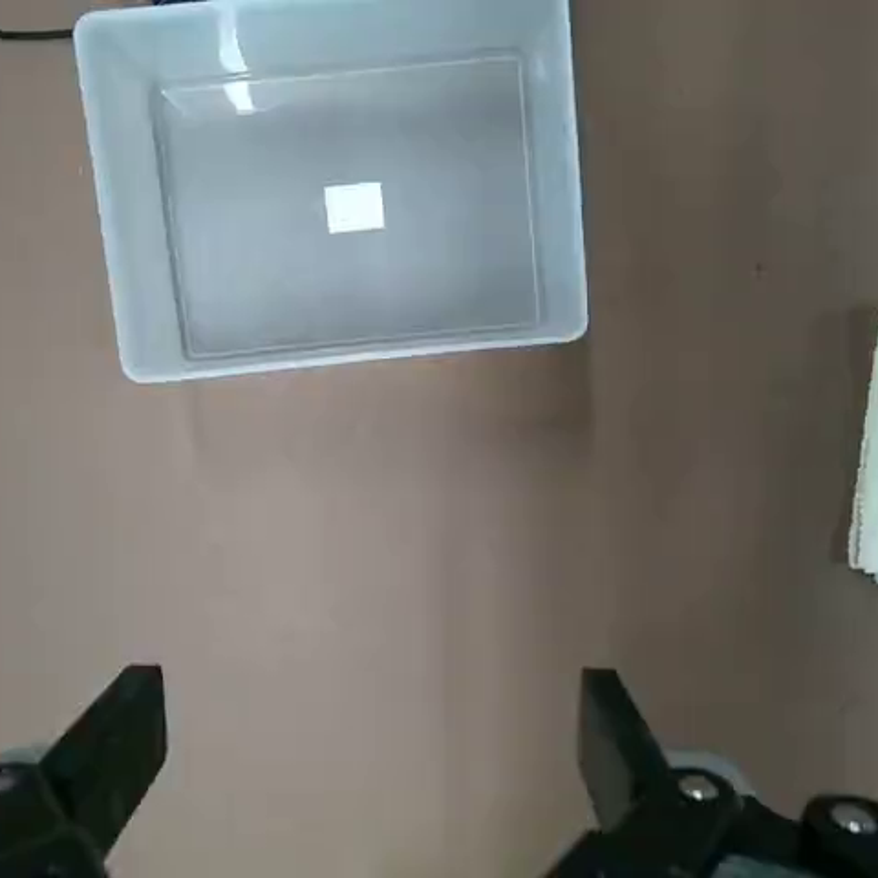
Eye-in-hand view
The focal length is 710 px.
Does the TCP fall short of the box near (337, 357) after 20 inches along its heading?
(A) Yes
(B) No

B

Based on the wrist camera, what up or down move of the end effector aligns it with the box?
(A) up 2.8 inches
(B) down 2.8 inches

A

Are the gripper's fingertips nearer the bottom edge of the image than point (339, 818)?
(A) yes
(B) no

B

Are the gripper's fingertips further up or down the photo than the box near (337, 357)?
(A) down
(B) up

A

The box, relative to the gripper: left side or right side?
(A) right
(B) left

B

